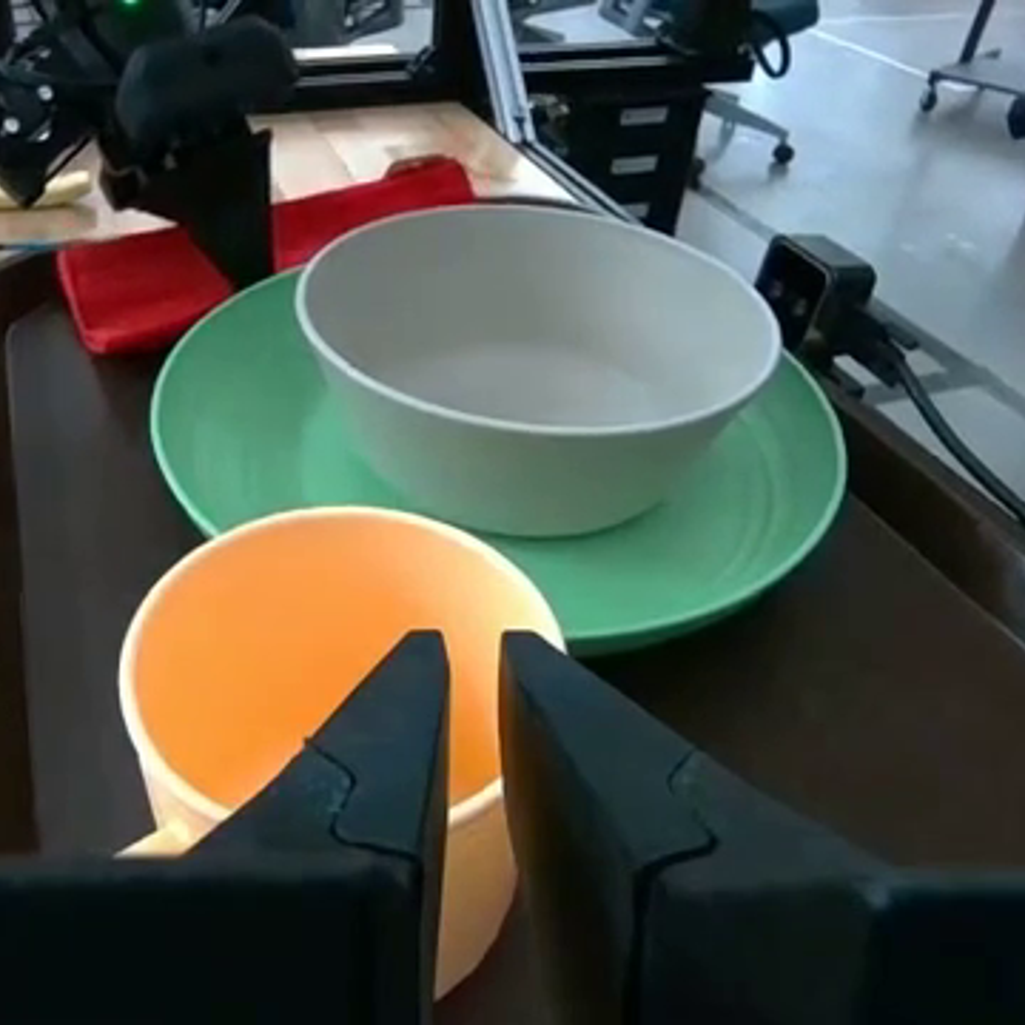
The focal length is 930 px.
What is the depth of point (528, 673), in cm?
9.4
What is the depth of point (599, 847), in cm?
7.1
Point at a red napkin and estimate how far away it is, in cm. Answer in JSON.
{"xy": [143, 286], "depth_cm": 43.4}
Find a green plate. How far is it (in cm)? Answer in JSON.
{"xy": [650, 579], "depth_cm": 32.2}
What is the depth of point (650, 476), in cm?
30.2
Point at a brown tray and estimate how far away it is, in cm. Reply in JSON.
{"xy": [935, 696], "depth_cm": 29.4}
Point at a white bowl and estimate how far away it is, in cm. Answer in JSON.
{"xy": [548, 351], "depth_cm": 41.5}
